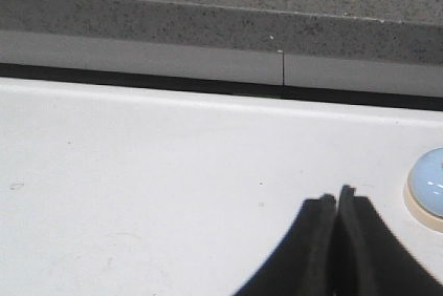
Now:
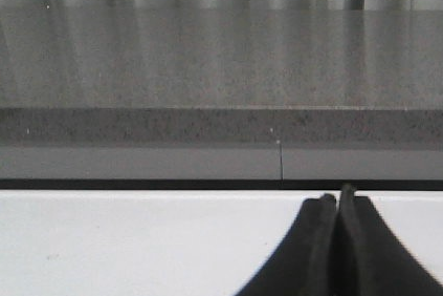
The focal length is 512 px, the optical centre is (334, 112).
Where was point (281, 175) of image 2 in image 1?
[282, 82]
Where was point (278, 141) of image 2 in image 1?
[279, 50]
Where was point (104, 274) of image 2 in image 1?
[75, 217]
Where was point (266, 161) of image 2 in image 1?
[265, 66]
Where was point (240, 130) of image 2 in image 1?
[232, 34]
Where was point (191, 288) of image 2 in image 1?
[174, 244]
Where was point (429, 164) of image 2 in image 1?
out of view
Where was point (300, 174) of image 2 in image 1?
[305, 83]
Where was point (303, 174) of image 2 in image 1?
[309, 83]
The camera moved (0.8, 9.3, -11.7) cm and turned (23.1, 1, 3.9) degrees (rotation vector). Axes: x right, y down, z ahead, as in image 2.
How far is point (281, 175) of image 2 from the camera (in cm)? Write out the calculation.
Same point in image 1: (282, 82)
Lens distortion: small
Corrected for the turn = (282, 82) rotated by (-23.1, -1, -3.9) degrees = (275, 300)
Parallax in y = 300 - 175 = 125 px
Pixels from centre = 300 - 112 = 188 px
Depth = (focal length * move down - pixels from centre * move ahead) / parallax = (512 * 9.3 - 188 * (-11.7)) / 125 = (4761.6 - (-2199.6)) / 125 = 6961.2 / 125 = 55.7 cm
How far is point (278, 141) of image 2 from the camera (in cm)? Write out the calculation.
Same point in image 1: (279, 50)
Lens distortion: small
Corrected for the turn = (279, 50) rotated by (-23.1, -1, -3.9) degrees = (271, 265)
Parallax in y = 265 - 141 = 124 px
Pixels from centre = 265 - 112 = 153 px
Depth = (focal length * move down - pixels from centre * move ahead) / parallax = (512 * 9.3 - 153 * (-11.7)) / 124 = (4761.6 - (-1790.1)) / 124 = 6551.7 / 124 = 52.8 cm
